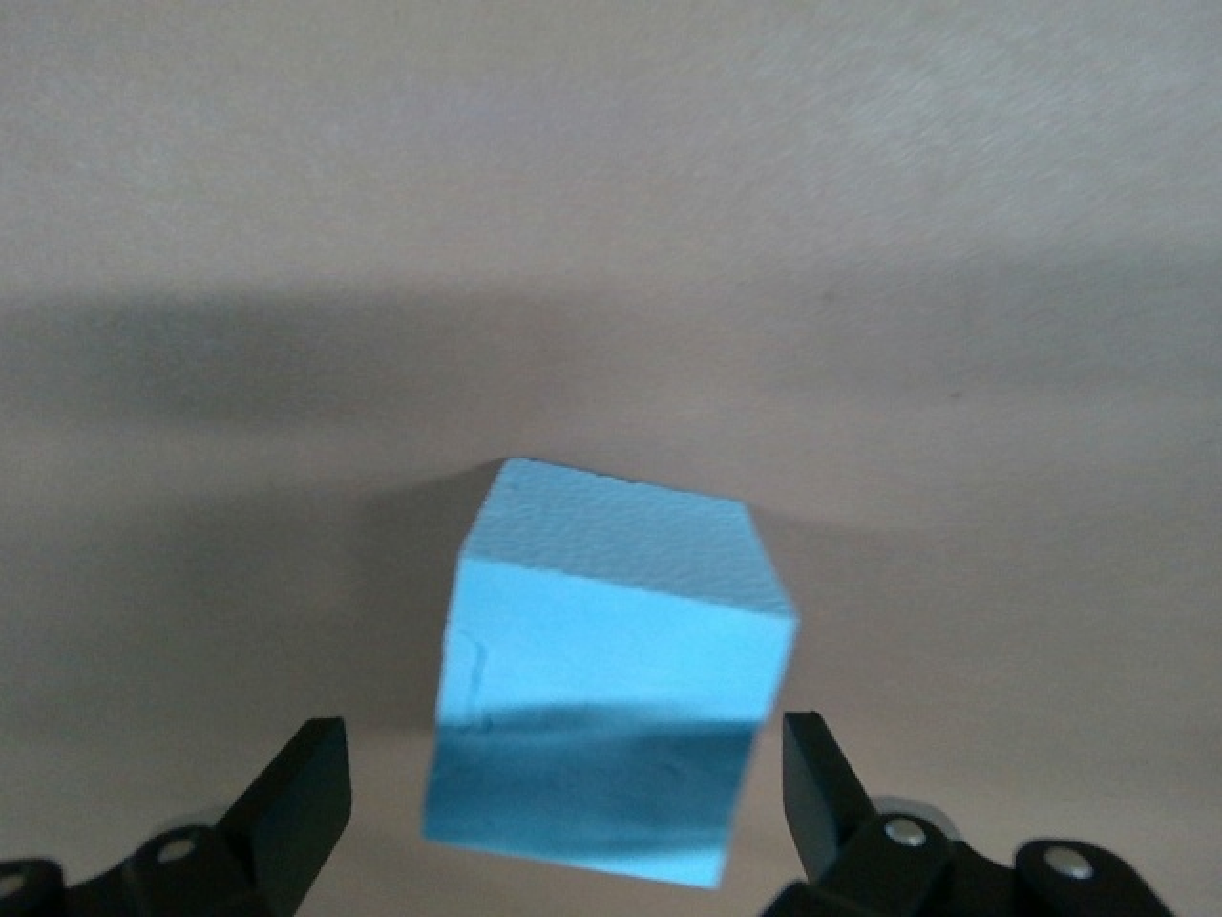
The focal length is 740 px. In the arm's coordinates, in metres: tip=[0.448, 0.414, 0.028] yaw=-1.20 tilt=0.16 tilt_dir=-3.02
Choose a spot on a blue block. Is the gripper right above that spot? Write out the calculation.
Blue block: pixel (621, 629)
Going straight down, the gripper lands at: (567, 730)
Offset right in the image ≈ 0.013 m
Offset up in the image ≈ 0.040 m
Image right, in the arm's axes = (cos(yaw), sin(yaw)) = (cos(-1.20), sin(-1.20)) = (0.362, -0.932)
Image up, in the arm's axes = (-sin(yaw), cos(yaw)) = (0.932, 0.362)
Move = offset right * image right + offset up * image up = 0.013 * (0.362, -0.932) + 0.040 * (0.932, 0.362) = (0.042, 0.002) m
New position = tip + move = (0.448, 0.414) + (0.042, 0.002) = (0.490, 0.416) m
Length of the move = sqrt(0.042^2 + 0.002^2) = 0.042 m
Lined up (within 0.02 m)? 0.042 >= 0.02, so no
